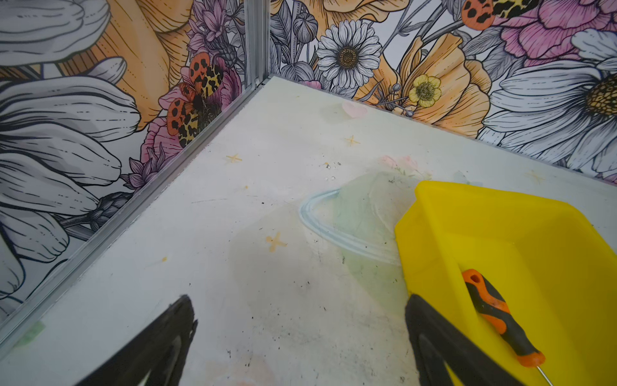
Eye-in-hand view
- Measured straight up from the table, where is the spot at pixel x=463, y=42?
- Its height is 5.0 in.
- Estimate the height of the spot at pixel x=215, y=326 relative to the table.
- Its height is 0.0 in.
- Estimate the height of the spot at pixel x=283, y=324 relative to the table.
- Its height is 0.0 in.
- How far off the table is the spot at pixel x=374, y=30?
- Its height is 4.4 in.
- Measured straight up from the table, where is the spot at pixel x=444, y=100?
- It's 1.4 in up.
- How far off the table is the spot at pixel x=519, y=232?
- Its height is 1.1 in.
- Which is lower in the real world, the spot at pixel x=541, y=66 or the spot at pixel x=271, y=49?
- The spot at pixel x=271, y=49 is lower.
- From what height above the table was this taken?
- It's 9.0 in up.
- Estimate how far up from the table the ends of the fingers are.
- I'd estimate 4.9 in.
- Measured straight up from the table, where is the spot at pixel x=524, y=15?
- It's 6.9 in up.
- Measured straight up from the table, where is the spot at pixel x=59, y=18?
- Its height is 5.9 in.
